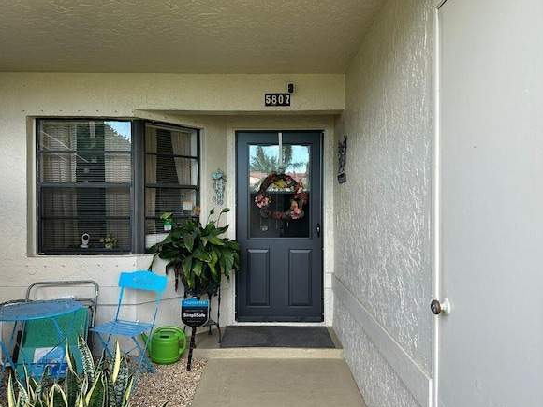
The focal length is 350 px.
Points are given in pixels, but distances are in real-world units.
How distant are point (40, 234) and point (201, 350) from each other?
1.84m

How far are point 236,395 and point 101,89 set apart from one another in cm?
282

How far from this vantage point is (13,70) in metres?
3.07

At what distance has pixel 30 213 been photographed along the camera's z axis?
3.15 m

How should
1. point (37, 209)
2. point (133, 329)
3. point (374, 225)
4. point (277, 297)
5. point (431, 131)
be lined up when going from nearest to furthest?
1. point (431, 131)
2. point (374, 225)
3. point (133, 329)
4. point (37, 209)
5. point (277, 297)

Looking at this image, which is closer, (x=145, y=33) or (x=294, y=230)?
(x=145, y=33)

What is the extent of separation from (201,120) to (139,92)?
673 millimetres

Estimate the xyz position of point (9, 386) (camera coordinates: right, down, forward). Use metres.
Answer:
(-1.12, 0.79, 1.47)

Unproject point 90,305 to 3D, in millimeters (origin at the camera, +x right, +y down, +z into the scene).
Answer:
(-1619, 913, 3079)

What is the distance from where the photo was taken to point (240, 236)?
379cm

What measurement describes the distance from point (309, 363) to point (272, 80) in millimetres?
2540

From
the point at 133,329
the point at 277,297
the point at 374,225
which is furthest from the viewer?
the point at 277,297

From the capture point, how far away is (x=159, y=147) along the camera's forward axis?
3.44 meters

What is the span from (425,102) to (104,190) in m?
2.87

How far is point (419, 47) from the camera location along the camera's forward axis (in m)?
1.59

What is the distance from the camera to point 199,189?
3662mm

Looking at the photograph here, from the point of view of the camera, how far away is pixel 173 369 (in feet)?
9.57

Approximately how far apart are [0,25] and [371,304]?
307 centimetres

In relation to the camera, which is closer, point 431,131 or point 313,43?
point 431,131

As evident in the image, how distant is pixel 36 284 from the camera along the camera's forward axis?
3.08 metres

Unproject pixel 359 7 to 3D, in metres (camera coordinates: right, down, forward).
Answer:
(0.53, -1.17, 2.10)

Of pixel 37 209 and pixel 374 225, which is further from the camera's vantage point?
pixel 37 209

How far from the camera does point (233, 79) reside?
10.4 feet
